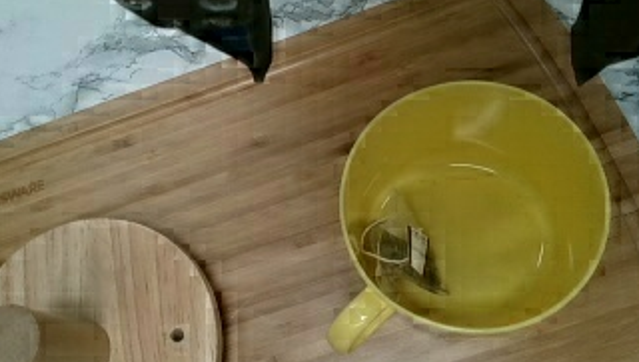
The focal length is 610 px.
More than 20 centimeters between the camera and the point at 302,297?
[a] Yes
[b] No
a
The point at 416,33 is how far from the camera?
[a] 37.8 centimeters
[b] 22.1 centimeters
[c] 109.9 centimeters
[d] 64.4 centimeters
a
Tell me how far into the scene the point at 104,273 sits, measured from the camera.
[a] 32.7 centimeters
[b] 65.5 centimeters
a
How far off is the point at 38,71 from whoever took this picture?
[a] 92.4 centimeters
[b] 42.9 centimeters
b
